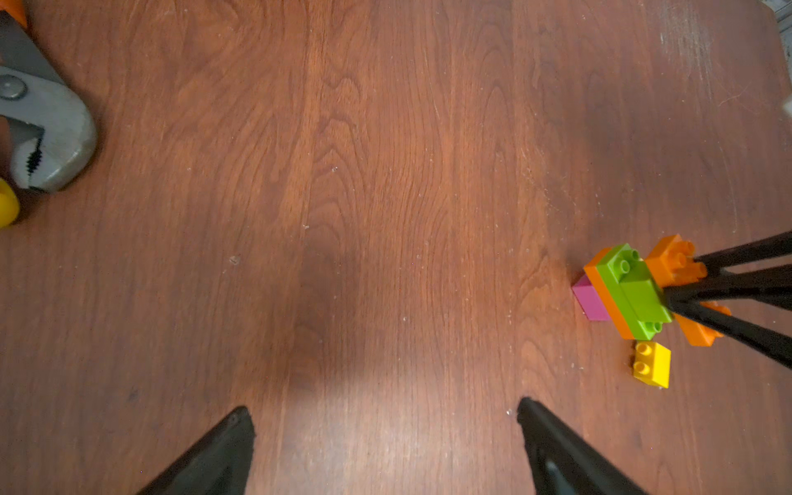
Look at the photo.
Operator: How far is the lime green brick @ (630, 291) laterally from where the fingertips are (centimeters)? Roughly is fine.
Robot: 19cm right.
Operator: Where is the loose yellow brick @ (651, 364) left-right relative to the gripper fingers, and how far (centimeters)? Roughly is fine.
Robot: 23cm right.
Operator: Would the lime green brick @ (630, 291) remain out ahead of the end effector after it moves 6cm forward? (Y/N)
Robot: Y.
Operator: Camera distance of the loose yellow brick @ (651, 364) (centimeters)? Roughly is fine.
Robot: 24cm.
